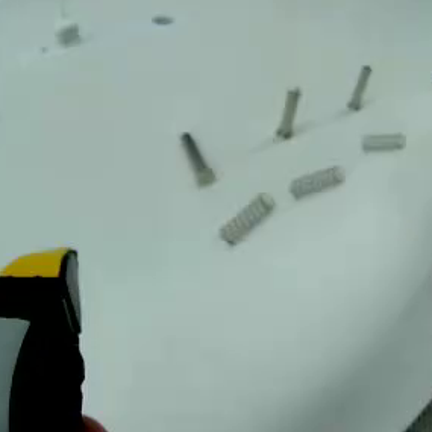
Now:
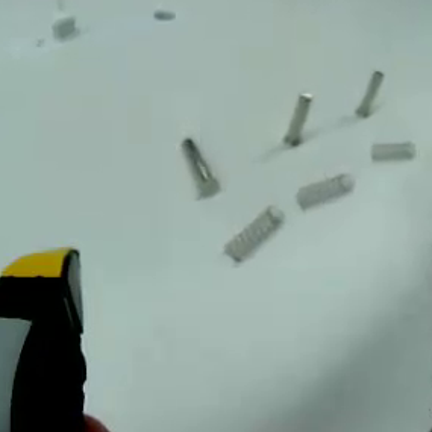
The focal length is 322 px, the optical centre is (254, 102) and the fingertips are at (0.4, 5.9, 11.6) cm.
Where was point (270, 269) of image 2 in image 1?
[264, 256]
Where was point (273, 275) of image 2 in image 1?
[266, 258]
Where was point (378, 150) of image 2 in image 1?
[368, 141]
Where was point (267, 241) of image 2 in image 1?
[260, 226]
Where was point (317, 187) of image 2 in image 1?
[310, 178]
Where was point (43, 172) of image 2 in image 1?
[49, 169]
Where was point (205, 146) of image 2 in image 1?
[202, 140]
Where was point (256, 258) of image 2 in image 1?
[250, 243]
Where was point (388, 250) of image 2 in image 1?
[379, 236]
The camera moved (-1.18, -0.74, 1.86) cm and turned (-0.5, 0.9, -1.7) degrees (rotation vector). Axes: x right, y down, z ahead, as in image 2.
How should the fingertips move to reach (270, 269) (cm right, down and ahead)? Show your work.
In image 1: (264, 256)
Lens distortion: too large to triangulate
Depth ≈ 20.9 cm
Right of the camera ≈ 1.2 cm
Down from the camera ≈ 11.9 cm
From the fingertips = (right, down, depth) - fingertips = (1.2, 11.9, 20.9) - (0.4, 5.9, 11.6) = (0.8, 6.0, 9.3) cm
If I closed now, would that point be between the fingertips? no
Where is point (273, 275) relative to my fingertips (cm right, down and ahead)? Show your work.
In image 1: (266, 258)
Lens distortion: too large to triangulate
Depth ≈ 20.5 cm
Right of the camera ≈ 1.4 cm
Down from the camera ≈ 12.2 cm
From the fingertips = (right, down, depth) - fingertips = (1.4, 12.2, 20.5) - (0.4, 5.9, 11.6) = (1.0, 6.3, 8.9) cm
If I closed now, would that point be between the fingertips? no
